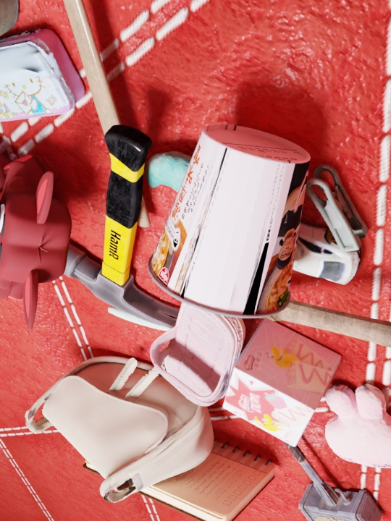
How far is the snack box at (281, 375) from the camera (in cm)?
72.5
